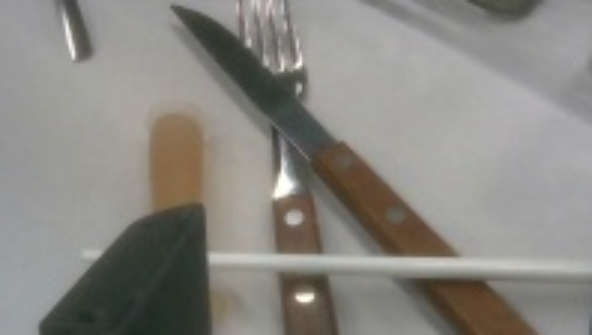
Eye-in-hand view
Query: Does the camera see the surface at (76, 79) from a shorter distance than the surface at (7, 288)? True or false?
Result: False.
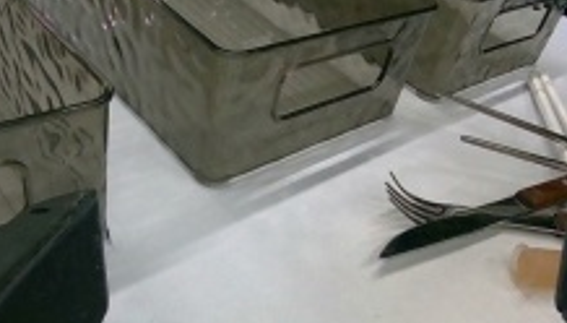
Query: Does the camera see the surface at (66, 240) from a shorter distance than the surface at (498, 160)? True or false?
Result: True.
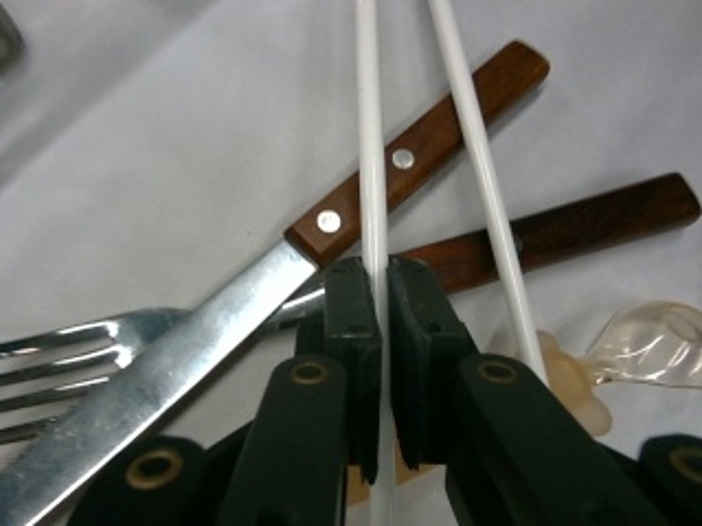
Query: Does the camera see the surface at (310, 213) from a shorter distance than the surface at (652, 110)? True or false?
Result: True.
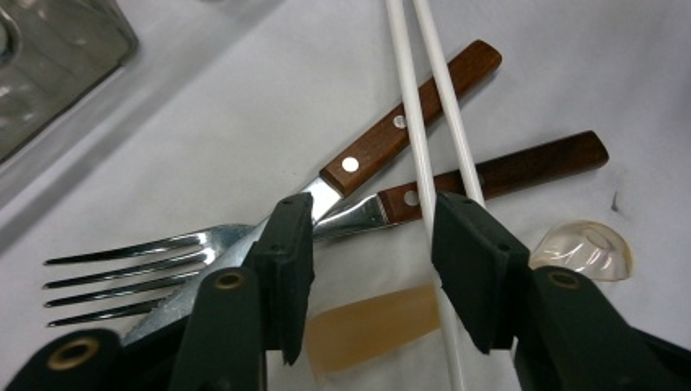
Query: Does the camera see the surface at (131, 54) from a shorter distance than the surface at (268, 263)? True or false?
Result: False.
